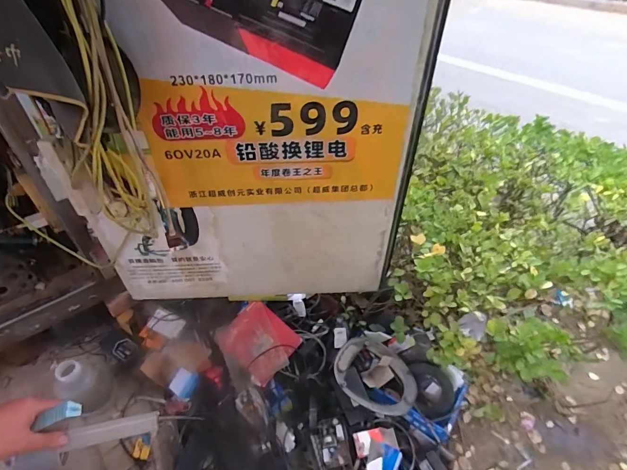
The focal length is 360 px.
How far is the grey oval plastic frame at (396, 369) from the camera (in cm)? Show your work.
Opposite edges: (342, 345), (408, 411)
True span ~ 29.8 cm
Span in pixels = sqrt((408 - 342)**2 + (411 - 345)**2) = 93 px
Distance from the camera = focal length * true span / span in pixels = 360 * 29.8 / 93 = 115.4 cm
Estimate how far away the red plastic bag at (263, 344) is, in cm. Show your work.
Opposite edges: (233, 319), (284, 367)
True span ~ 25.1 cm
Span in pixels = sqrt((284 - 233)**2 + (367 - 319)**2) = 70 px
Distance from the camera = focal length * true span / span in pixels = 360 * 25.1 / 70 = 129.1 cm
